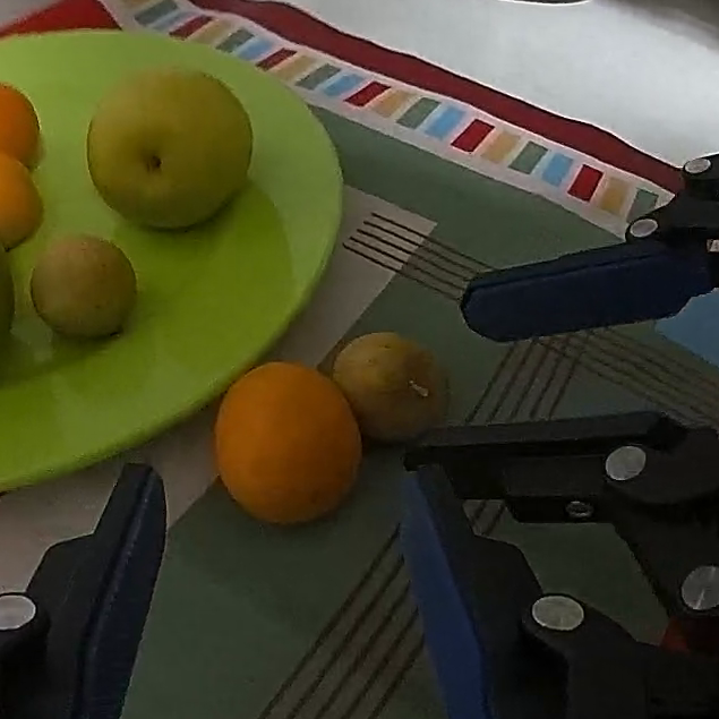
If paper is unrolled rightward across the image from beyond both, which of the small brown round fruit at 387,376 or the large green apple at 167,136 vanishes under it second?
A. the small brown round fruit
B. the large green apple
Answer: A
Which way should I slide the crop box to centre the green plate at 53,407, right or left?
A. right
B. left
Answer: B
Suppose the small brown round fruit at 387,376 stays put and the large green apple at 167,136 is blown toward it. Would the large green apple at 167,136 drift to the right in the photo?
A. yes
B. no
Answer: A
